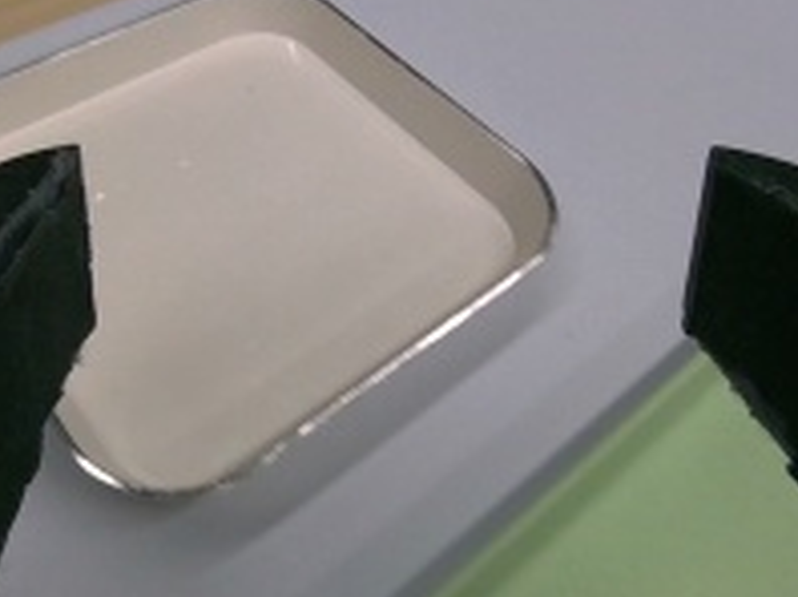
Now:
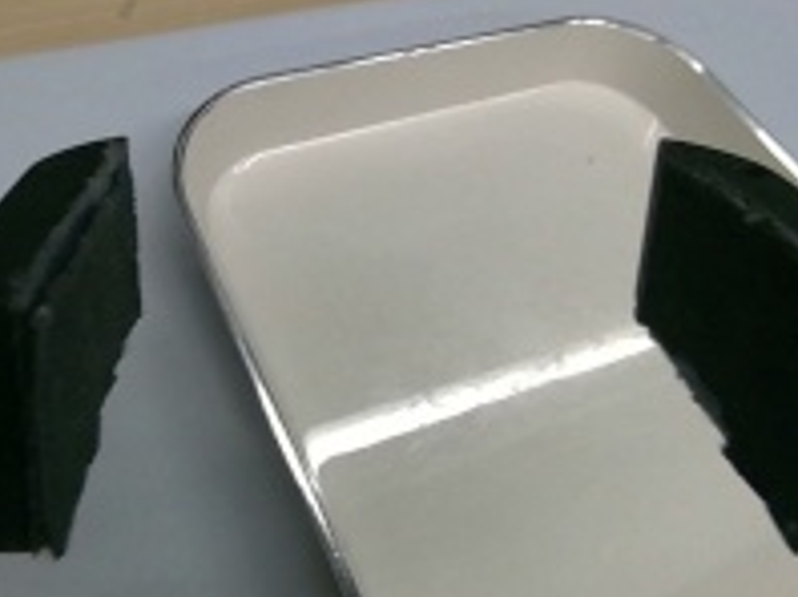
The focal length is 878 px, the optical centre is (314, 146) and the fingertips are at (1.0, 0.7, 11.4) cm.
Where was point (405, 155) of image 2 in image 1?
[103, 121]
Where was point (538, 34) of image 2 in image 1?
[192, 6]
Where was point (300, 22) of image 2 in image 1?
[17, 43]
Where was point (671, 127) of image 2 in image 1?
[316, 50]
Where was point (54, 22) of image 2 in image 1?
out of view
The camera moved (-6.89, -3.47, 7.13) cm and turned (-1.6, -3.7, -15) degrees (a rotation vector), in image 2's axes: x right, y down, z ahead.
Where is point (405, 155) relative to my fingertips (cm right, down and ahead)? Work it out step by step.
In image 1: (103, 121)
Lens distortion: small
Corrected for the turn = (103, 121) rotated by (1.6, 3.7, 15) degrees = (178, 51)
Disparity in x = 178 - 405 = -227 px
Pixels from centre = 178 - 314 = -136 px
Depth = (focal length * move right - pixels from centre * move ahead) / disparity = (878 * (-6.89) - (-136) * 7.13) / (-227) = (-6049.42 - (-969.68)) / (-227) = -5079.74 / (-227) = 22.4 cm
Right of the camera = (x - centre x) * depth / focal length = (405 - 314) * 22.4 / 878 = 2.3 cm
Down from the camera = (y - centre y) * depth / focal length = (155 - 146) * 22.4 / 878 = 0.2 cm
Offset = (right, down, depth) - fingertips = (2.3, 0.2, 22.4) - (1.0, 0.7, 11.4) = (1.3, -0.5, 11.0) cm
Between the fingers? no
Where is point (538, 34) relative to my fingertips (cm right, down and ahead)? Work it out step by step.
In image 1: (192, 6)
Lens distortion: small
Corrected for the turn = (192, 6) rotated by (1.6, 3.7, 15) degrees = (292, -38)
Disparity in x = 292 - 538 = -246 px
Pixels from centre = 292 - 314 = -22 px
Depth = (focal length * move right - pixels from centre * move ahead) / disparity = (878 * (-6.89) - (-22) * 7.13) / (-246) = (-6049.42 - (-156.86)) / (-246) = -5892.56 / (-246) = 24.0 cm
Right of the camera = (x - centre x) * depth / focal length = (538 - 314) * 24.0 / 878 = 6.1 cm
Down from the camera = (y - centre y) * depth / focal length = (34 - 146) * 24.0 / 878 = -3.1 cm
Offset = (right, down, depth) - fingertips = (6.1, -3.1, 24.0) - (1.0, 0.7, 11.4) = (5.1, -3.8, 12.6) cm
Between the fingers? no
